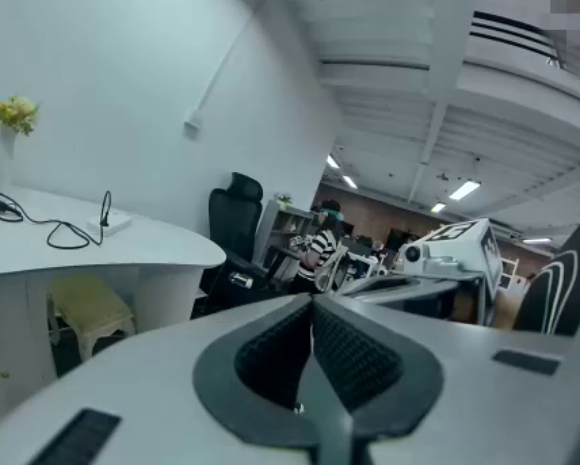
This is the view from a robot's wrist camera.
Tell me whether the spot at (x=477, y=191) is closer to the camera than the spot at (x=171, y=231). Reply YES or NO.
NO

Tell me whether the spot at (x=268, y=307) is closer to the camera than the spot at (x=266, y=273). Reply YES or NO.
YES

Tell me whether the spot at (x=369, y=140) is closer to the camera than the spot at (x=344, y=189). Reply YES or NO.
YES

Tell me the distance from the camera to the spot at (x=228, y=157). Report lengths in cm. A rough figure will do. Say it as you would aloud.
one hundred thirty-five centimetres

